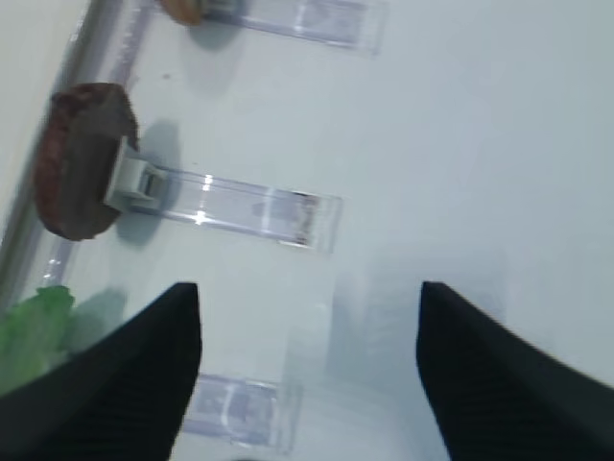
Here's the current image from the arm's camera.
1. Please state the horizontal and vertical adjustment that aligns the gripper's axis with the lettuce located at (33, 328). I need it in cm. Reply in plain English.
In the gripper's own frame, pointing the fingers straight at the lettuce located at (33, 328) calls for a shift of 13.9 cm to the left and 7.3 cm down.
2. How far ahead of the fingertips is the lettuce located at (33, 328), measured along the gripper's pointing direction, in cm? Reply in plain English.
Measured along the approach axis, the fingertips are short of the lettuce located at (33, 328) by 9.7 cm.
